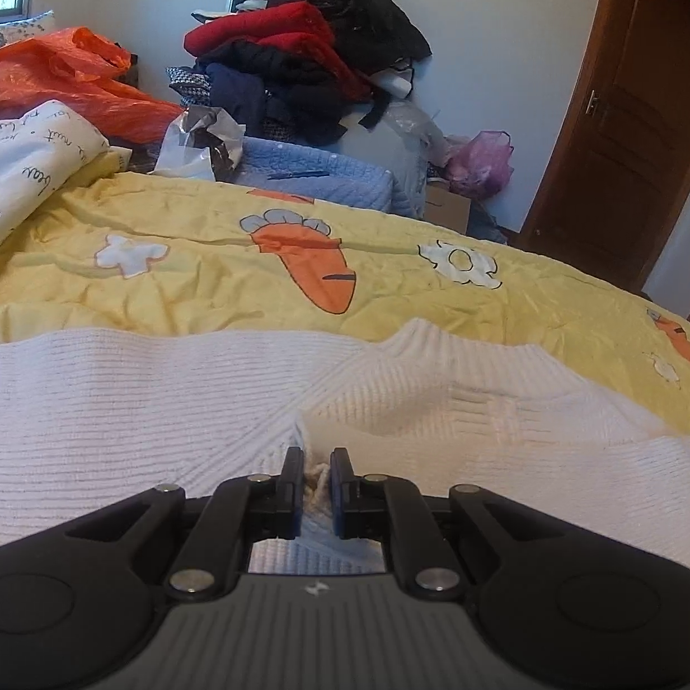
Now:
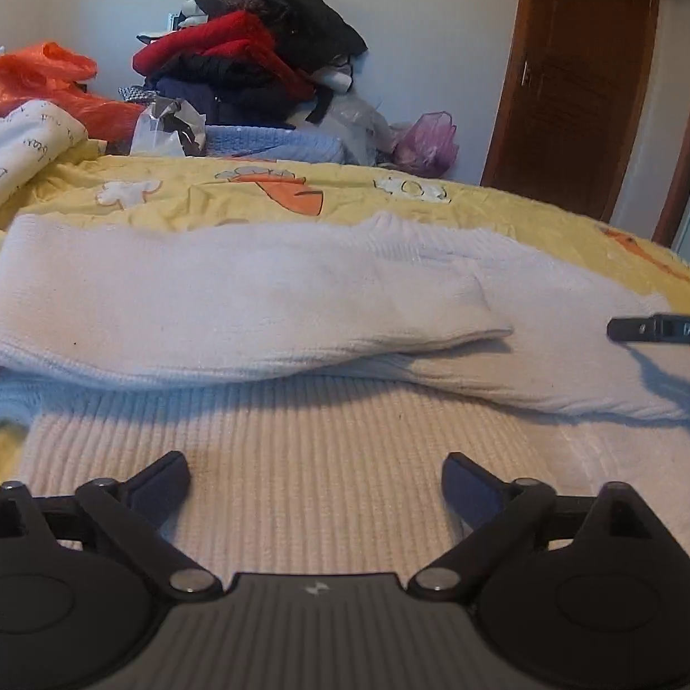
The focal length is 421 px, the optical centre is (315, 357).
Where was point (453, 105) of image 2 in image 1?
[512, 125]
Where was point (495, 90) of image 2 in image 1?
[557, 115]
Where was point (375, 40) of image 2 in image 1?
[440, 46]
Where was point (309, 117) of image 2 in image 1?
[362, 121]
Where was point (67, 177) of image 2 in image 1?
[73, 210]
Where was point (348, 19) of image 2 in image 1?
[415, 21]
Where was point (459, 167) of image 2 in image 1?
[511, 190]
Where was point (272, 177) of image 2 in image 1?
[304, 232]
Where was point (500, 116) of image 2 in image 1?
[559, 142]
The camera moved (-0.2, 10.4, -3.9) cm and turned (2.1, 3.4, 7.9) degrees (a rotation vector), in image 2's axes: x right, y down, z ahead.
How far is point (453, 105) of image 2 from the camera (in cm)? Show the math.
In image 1: (512, 125)
Lens distortion: too large to triangulate
Depth by eye ≈ 185.7 cm
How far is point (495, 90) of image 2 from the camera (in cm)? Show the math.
In image 1: (557, 115)
Lens distortion: too large to triangulate
Depth by eye ≈ 177.1 cm
